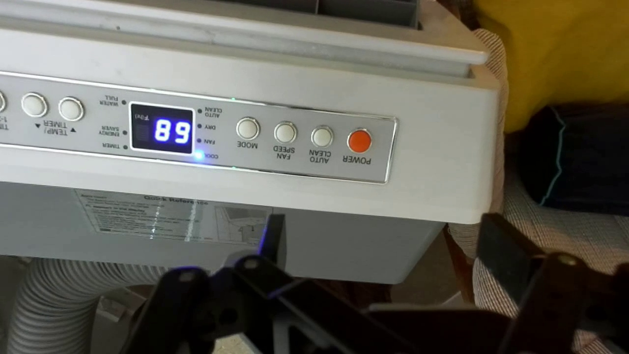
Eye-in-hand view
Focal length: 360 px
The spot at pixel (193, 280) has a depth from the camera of 104 millimeters.
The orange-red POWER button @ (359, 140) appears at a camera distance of 252 millimeters.
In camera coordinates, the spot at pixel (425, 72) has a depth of 255 millimeters.
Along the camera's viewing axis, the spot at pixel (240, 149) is 249 millimeters out.
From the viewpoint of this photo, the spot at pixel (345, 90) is 243 millimeters away.
